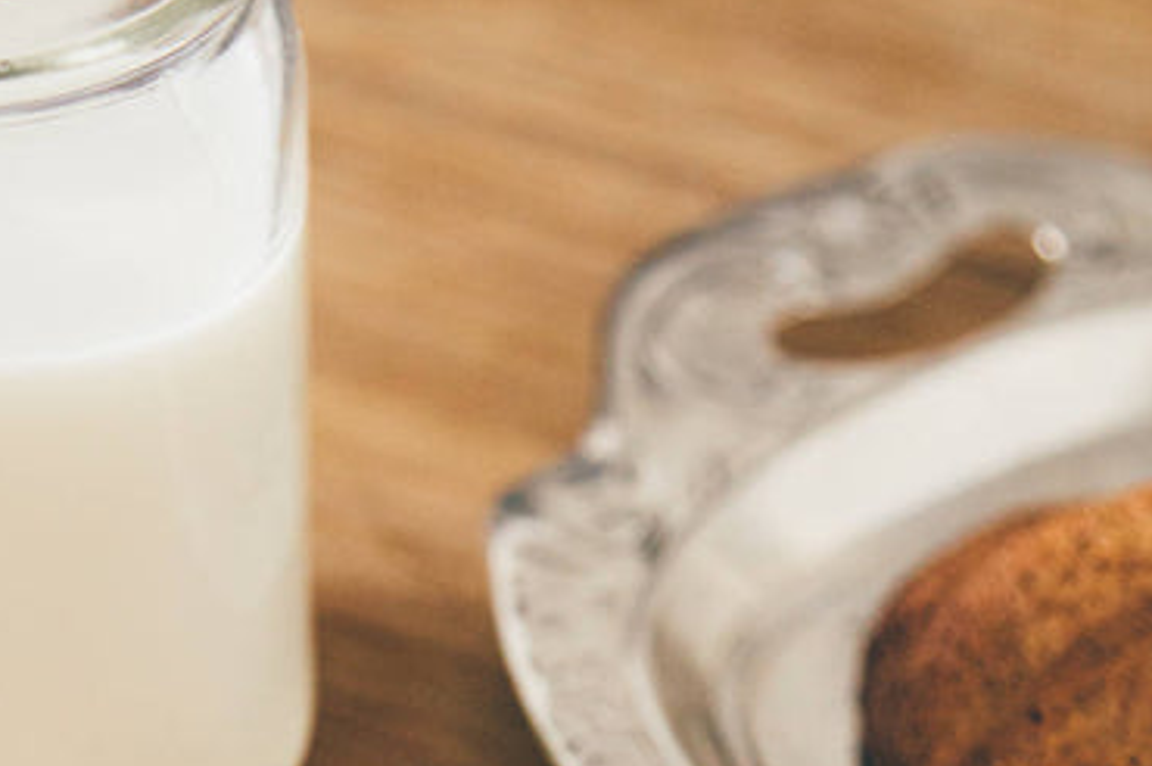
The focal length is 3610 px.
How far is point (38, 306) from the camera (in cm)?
36.4
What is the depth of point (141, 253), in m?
0.368
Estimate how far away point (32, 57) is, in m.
0.350
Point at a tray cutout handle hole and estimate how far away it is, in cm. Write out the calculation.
Location: (932, 303)
Edge pixels: (783, 353), (1063, 250)
Size in pixels = sqrt((1063 - 783)**2 + (353 - 250)**2) = 298 px
Real size ~ 4.2 cm
Distance = focal length * real size / size in pixels = 3610 * 4.2 / 298 = 50.9 cm
